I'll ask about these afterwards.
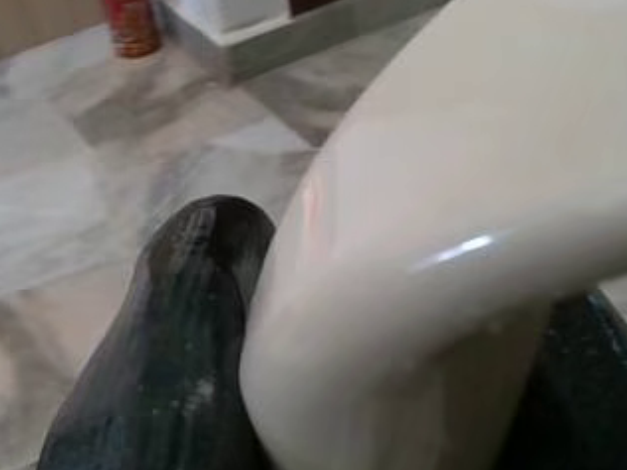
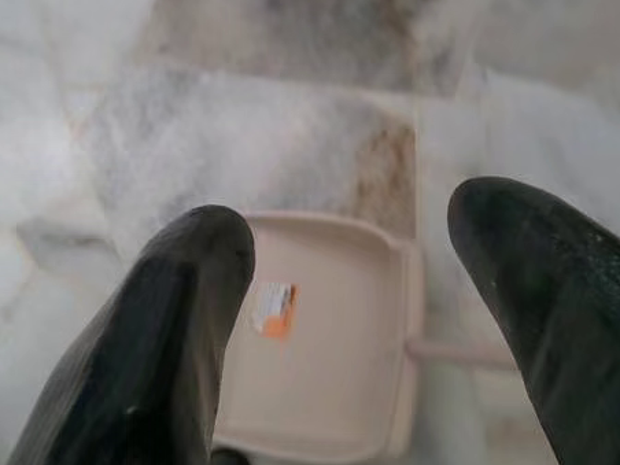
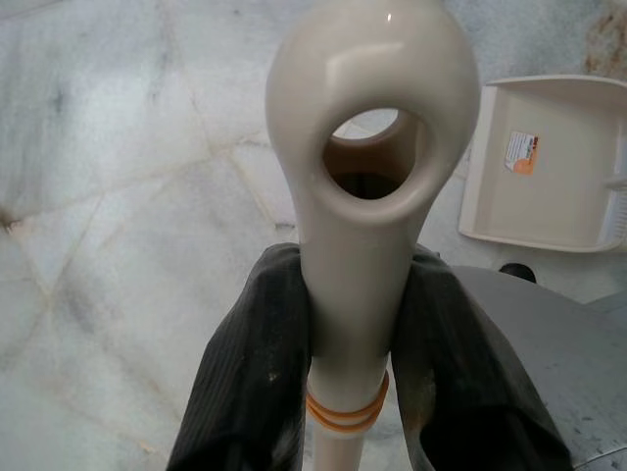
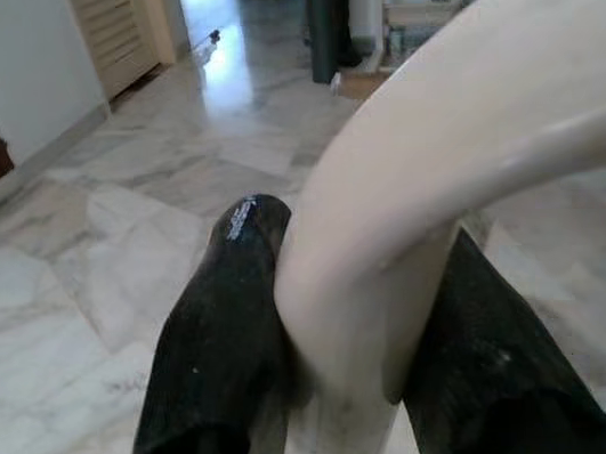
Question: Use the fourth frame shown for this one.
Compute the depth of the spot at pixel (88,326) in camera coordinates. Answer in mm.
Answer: ~1099 millimeters

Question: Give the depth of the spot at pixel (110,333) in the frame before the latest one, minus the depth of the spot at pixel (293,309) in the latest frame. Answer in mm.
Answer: 606 millimeters

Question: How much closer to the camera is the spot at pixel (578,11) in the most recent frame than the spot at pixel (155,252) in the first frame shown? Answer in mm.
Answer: 28 millimeters

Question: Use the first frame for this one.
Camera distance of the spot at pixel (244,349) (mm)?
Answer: ~62 millimeters

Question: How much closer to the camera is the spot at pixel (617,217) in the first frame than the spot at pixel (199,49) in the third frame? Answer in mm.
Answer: 579 millimeters

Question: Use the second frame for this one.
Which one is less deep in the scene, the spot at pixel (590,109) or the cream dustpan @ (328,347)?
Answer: the cream dustpan @ (328,347)

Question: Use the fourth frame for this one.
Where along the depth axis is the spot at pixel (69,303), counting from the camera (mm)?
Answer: ~1164 millimeters

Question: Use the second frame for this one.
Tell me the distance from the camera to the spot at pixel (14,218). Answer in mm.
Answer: ~637 millimeters

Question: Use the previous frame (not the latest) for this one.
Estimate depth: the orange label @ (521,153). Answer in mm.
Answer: ~631 millimeters

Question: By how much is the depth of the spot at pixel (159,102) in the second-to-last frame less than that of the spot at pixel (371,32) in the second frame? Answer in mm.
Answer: 98 millimeters

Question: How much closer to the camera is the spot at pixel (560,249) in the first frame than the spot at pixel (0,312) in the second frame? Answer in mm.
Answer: 551 millimeters

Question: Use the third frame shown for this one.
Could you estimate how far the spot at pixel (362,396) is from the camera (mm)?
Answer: ~100 millimeters

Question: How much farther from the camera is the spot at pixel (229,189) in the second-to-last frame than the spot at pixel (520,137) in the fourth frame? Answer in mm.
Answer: 591 millimeters

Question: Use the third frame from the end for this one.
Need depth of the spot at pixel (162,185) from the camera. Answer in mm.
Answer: ~667 millimeters

